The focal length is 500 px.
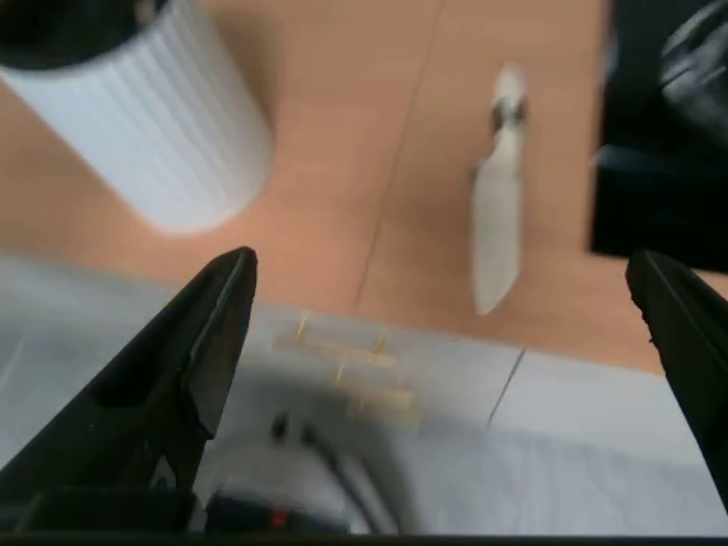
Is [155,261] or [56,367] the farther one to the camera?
[56,367]

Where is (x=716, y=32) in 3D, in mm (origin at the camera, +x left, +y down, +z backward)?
(-366, -250, -481)

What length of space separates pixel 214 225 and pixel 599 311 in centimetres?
35.8

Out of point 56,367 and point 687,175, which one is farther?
point 56,367

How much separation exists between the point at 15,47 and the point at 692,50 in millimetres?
591

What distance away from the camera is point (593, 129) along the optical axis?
0.473 metres

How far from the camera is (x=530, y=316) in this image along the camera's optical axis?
0.416 metres

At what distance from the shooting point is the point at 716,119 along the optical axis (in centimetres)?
45.3

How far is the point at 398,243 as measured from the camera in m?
0.463

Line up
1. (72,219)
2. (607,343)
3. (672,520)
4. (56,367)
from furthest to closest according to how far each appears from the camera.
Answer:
(56,367) → (672,520) → (72,219) → (607,343)

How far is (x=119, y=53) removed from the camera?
321 millimetres

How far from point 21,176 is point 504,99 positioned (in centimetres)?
52.1

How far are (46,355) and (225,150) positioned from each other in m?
1.269

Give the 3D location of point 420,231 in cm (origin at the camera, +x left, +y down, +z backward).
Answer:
(-5.4, -3.9, -46.4)

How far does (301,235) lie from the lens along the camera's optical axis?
481 mm

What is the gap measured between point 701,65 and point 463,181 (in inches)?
10.86

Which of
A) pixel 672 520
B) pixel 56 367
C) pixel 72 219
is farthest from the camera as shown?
pixel 56 367

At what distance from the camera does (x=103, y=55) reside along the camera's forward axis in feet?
1.059

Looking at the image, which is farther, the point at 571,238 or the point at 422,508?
the point at 422,508

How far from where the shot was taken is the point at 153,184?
0.407 m

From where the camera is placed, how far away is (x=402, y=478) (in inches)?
43.88

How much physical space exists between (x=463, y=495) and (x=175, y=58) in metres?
1.030

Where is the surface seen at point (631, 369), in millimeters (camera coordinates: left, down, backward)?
(-220, 80, -390)
